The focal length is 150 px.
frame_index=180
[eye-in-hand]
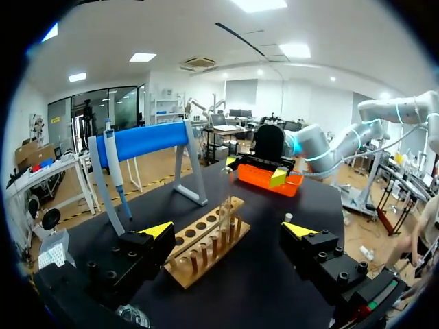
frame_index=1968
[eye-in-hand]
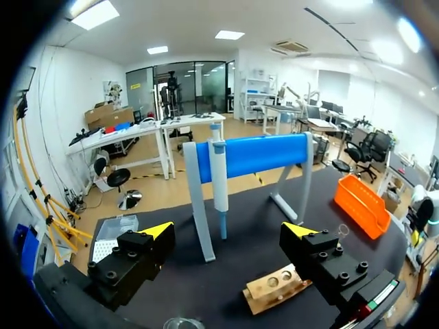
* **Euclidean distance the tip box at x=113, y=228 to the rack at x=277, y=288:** 0.48 meters
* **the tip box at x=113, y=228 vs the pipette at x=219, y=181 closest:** the pipette
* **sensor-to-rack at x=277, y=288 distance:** 0.18 meters
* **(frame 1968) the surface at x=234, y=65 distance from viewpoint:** 4.10 meters
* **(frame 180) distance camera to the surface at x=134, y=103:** 4.46 meters
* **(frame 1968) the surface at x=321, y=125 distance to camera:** 1.70 meters
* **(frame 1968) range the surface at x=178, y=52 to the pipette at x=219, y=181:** 5.67 meters
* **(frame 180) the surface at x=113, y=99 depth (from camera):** 3.66 meters
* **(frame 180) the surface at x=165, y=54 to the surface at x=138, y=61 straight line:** 0.84 meters
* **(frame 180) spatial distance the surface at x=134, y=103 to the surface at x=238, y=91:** 4.38 meters
